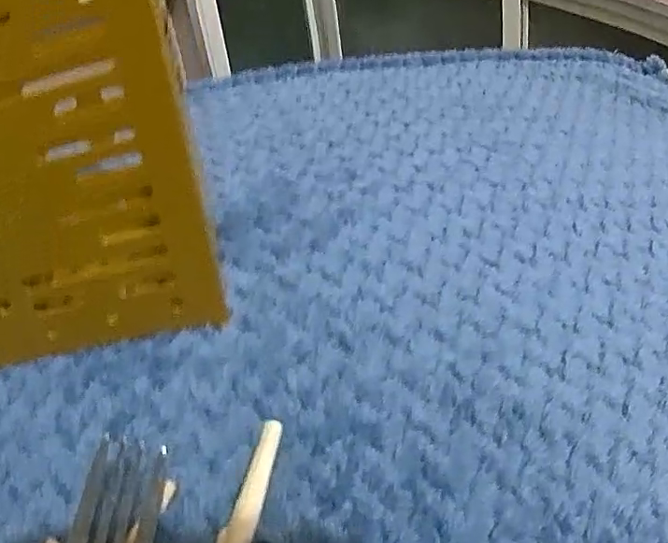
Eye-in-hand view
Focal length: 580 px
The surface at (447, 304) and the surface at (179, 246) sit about 9 centimetres from each other.
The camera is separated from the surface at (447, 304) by 20 centimetres.
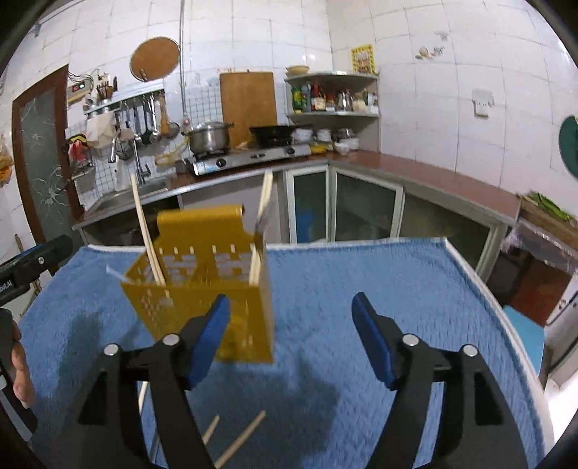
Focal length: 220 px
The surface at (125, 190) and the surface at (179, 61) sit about 96 centimetres from each other.
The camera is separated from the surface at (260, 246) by 23 centimetres.
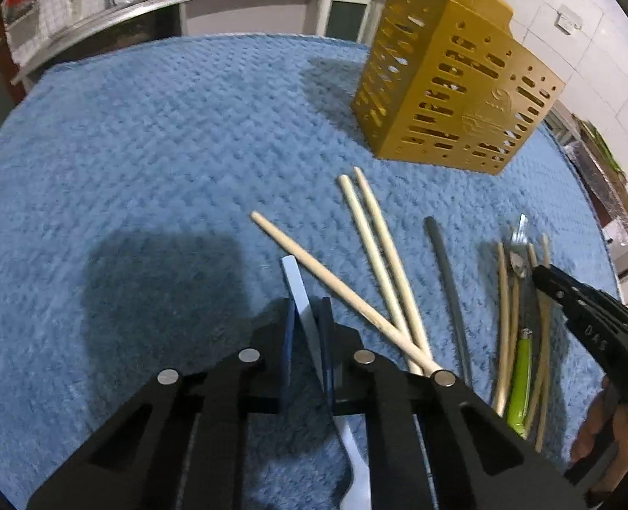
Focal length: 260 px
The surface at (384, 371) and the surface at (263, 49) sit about 34 centimetres from each other.
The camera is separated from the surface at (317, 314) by 13 centimetres.
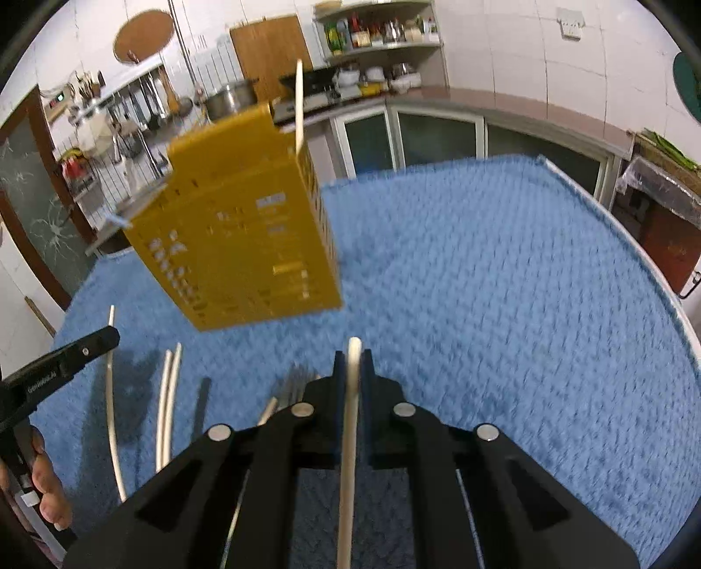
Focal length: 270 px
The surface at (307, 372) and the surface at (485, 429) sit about 15 centimetres from each other.
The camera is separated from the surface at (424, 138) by 109 centimetres.
